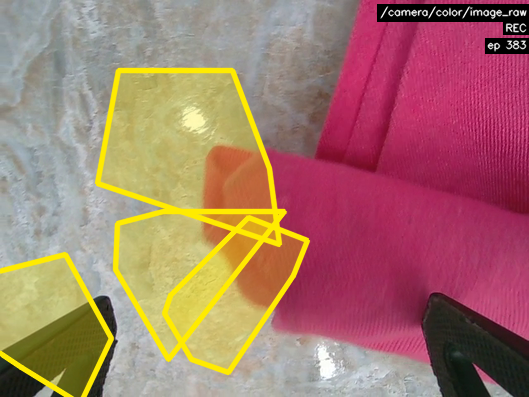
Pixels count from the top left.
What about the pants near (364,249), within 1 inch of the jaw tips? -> nope
